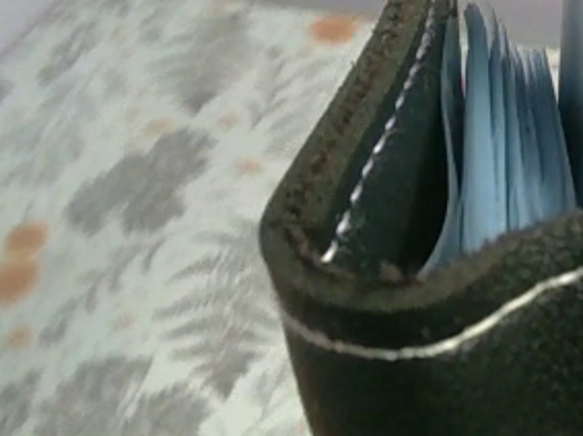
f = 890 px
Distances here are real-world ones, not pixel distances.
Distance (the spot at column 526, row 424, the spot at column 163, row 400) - 559mm
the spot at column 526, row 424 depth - 48mm
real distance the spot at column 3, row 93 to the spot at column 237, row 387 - 389mm
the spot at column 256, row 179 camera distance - 721mm
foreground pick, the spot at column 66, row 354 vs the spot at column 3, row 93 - the spot at column 66, row 354
